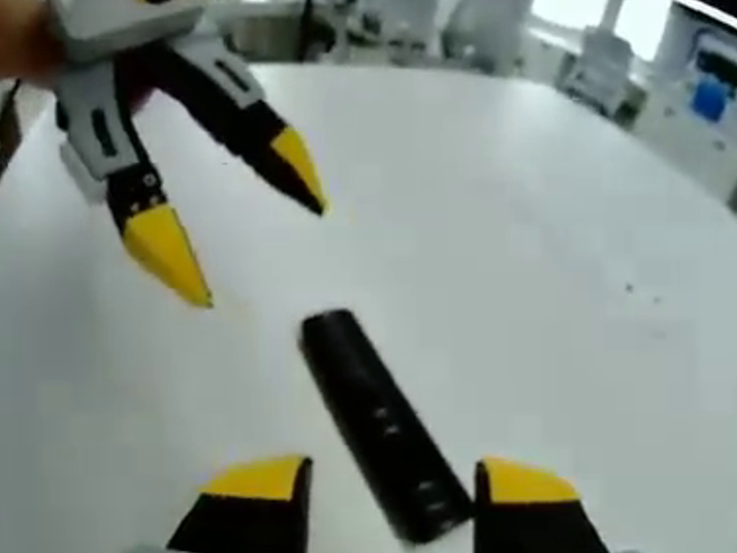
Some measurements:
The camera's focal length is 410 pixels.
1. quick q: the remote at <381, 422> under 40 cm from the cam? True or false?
True
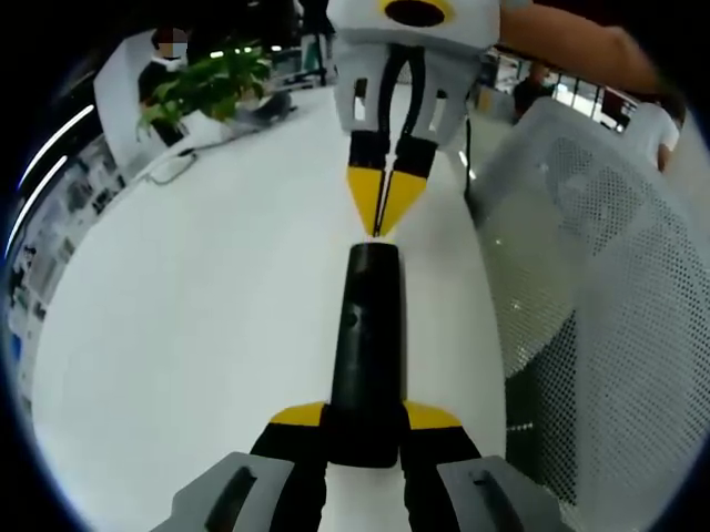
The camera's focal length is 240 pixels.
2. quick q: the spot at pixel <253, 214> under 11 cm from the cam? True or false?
False
